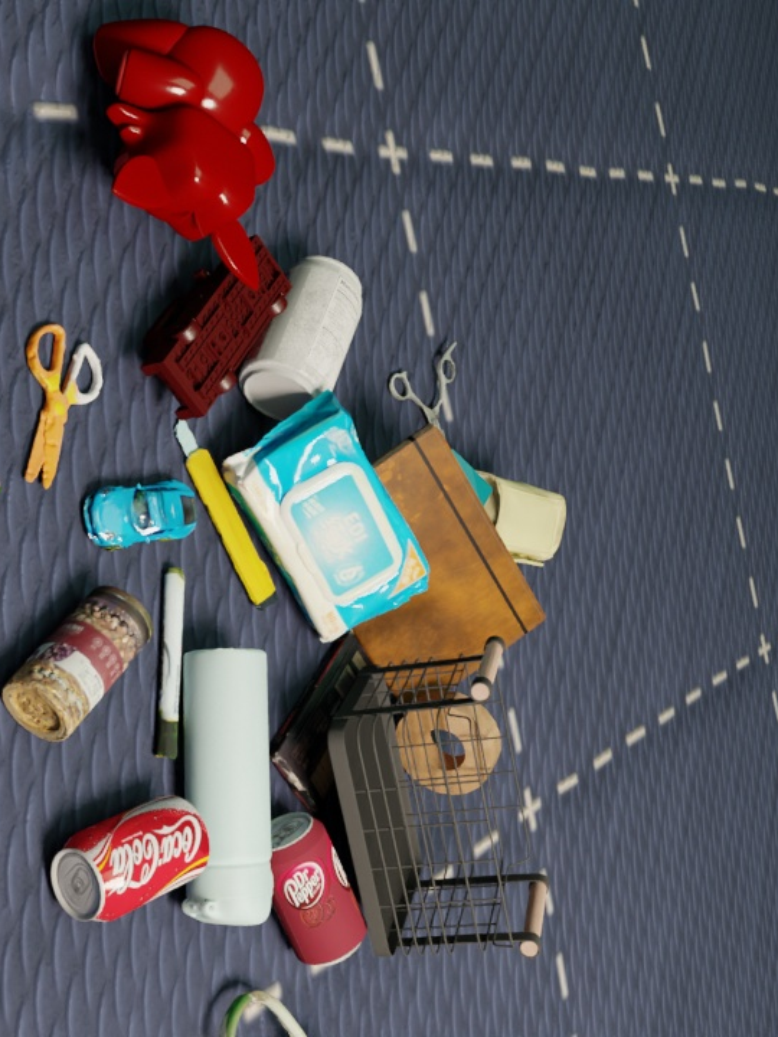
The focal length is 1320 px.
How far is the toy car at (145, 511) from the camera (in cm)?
100.5
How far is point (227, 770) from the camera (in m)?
0.976
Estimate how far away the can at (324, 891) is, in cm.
106.6
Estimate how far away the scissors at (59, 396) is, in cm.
96.7
